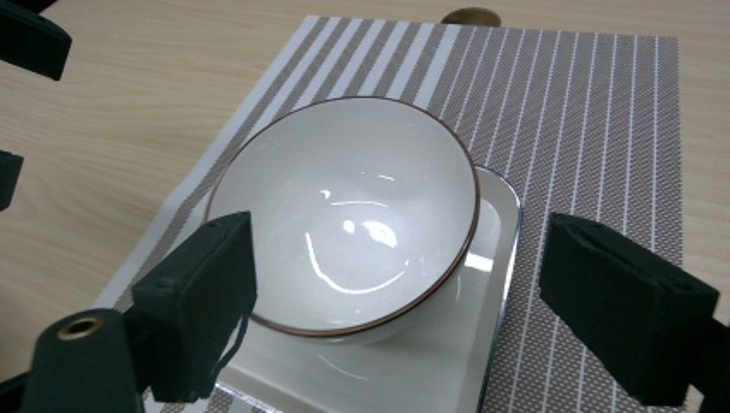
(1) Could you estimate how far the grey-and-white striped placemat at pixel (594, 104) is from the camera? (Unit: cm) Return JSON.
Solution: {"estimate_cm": 24.3}
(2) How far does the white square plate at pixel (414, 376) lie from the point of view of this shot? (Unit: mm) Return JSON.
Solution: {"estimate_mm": 173}
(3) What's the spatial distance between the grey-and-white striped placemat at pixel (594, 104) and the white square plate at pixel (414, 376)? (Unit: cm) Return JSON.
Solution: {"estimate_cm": 20.6}
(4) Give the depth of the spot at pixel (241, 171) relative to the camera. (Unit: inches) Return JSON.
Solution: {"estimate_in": 6.9}
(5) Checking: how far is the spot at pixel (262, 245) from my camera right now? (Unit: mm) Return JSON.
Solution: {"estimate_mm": 182}
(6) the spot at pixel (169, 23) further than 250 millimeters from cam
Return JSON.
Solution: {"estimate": true}
